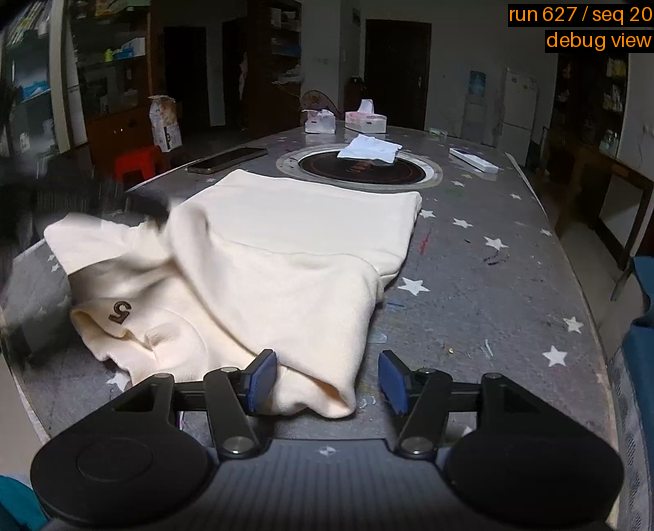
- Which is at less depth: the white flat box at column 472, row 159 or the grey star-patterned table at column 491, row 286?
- the grey star-patterned table
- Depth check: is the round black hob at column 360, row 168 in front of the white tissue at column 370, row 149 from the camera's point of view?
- yes
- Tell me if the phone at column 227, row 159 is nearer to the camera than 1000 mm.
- yes
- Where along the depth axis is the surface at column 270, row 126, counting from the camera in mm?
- 3551 mm
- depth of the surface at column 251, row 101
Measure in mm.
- 3359 mm
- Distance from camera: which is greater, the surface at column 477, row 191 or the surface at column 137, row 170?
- the surface at column 137, row 170
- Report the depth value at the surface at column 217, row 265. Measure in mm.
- 198 mm
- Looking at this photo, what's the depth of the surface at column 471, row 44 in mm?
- 3082 mm
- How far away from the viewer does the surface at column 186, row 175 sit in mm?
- 488 mm
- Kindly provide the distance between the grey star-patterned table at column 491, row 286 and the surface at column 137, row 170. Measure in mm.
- 2096 mm
